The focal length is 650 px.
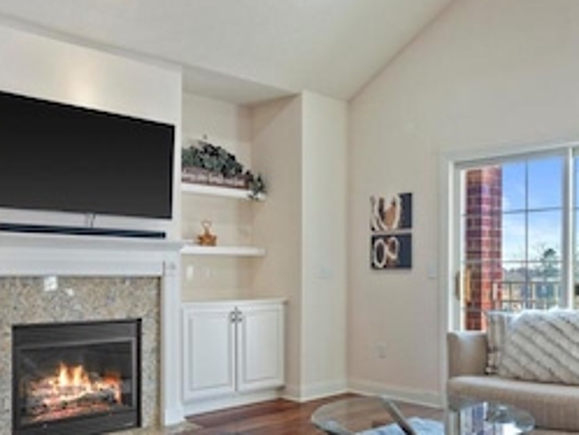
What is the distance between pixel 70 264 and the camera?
4.11 metres

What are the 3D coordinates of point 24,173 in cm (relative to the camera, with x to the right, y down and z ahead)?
(-150, -23, 395)

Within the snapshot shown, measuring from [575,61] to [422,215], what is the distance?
5.12 ft

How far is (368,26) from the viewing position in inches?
199

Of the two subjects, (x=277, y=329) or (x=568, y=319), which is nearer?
(x=568, y=319)

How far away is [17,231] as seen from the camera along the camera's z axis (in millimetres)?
3897

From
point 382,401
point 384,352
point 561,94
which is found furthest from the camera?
point 384,352

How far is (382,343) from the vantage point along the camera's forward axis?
209 inches

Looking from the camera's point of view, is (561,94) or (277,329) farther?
(277,329)

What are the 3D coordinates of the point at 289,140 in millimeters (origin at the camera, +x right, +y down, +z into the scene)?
(30, -607, 5477)

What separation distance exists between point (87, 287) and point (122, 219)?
20.4 inches

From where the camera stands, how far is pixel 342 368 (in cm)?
555

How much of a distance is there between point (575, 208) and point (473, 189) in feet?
2.73

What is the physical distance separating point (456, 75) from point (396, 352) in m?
2.23

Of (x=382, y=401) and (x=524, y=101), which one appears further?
(x=524, y=101)

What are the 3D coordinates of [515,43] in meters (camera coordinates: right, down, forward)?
(1.65, -1.24, 4.71)

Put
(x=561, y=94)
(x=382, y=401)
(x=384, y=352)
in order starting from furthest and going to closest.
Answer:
(x=384, y=352)
(x=561, y=94)
(x=382, y=401)

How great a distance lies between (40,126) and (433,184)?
2.80m

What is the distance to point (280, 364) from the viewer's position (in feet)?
17.3

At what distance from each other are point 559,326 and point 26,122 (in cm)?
327

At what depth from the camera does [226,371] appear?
491 centimetres

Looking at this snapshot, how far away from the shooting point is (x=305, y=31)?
191 inches

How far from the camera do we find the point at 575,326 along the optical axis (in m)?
3.51
